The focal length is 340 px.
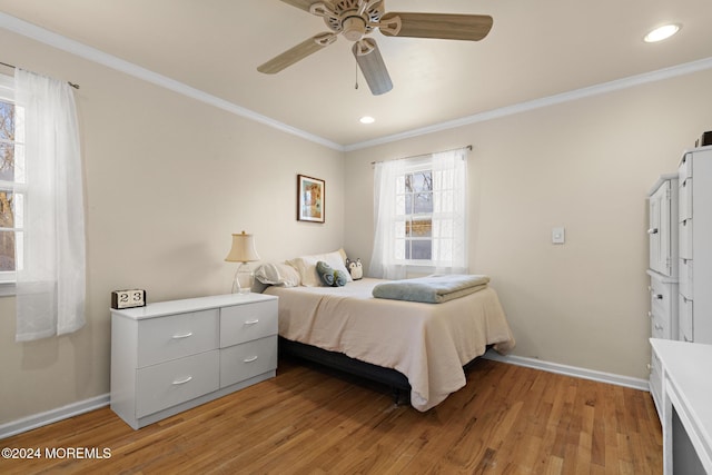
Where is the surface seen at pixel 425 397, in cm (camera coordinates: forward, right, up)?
(206, 42, -98)

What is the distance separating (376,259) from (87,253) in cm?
277

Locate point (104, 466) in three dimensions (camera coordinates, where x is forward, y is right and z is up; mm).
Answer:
(1697, -1267, -1152)

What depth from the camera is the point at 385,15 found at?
151 cm

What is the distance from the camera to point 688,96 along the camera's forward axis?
8.18 feet

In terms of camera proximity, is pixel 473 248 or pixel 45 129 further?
pixel 473 248

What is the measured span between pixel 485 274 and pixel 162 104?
10.6 ft

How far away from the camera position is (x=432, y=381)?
2119mm

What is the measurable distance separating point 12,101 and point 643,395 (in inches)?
187

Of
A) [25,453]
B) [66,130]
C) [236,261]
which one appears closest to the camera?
[25,453]

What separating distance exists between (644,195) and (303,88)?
2.86 meters

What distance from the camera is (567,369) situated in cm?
292

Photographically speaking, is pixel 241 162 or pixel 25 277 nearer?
pixel 25 277

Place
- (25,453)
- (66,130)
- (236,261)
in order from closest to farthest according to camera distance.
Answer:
(25,453)
(66,130)
(236,261)

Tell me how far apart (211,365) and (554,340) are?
112 inches

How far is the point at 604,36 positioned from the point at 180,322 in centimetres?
329

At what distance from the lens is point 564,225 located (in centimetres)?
296

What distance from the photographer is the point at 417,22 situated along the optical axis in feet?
5.06

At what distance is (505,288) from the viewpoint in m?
3.25

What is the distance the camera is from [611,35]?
209 cm

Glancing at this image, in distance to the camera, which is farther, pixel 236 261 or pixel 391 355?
pixel 236 261

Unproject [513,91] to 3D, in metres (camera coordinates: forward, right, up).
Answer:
(2.90, 1.35, 1.25)

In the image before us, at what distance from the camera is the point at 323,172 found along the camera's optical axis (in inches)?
168
